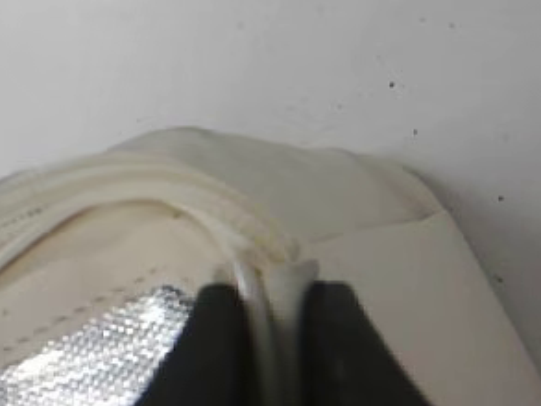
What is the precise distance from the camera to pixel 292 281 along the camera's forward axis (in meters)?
0.12

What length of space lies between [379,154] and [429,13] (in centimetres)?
3.6

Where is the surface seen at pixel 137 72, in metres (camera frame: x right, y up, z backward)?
(-0.037, 0.037, -0.253)

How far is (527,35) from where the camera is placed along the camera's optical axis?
0.20 meters

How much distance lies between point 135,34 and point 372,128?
0.08m

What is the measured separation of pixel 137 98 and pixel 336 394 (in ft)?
0.58

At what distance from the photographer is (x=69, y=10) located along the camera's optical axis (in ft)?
0.86

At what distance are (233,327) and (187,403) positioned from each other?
0.02 meters

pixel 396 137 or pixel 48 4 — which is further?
pixel 48 4

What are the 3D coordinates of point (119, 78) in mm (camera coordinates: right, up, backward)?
(-43, 35, -256)

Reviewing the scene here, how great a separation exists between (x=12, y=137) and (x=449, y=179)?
13.6 cm

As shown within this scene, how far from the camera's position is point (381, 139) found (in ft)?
0.73

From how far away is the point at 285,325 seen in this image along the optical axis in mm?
110

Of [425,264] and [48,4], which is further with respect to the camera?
[48,4]

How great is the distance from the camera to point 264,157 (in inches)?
8.84

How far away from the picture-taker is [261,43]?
0.23 meters

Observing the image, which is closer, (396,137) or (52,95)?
(396,137)

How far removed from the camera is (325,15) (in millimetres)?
227

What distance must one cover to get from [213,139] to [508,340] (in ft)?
0.29

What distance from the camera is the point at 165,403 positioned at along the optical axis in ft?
0.29

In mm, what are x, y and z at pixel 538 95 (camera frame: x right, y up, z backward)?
(61, 25, -204)
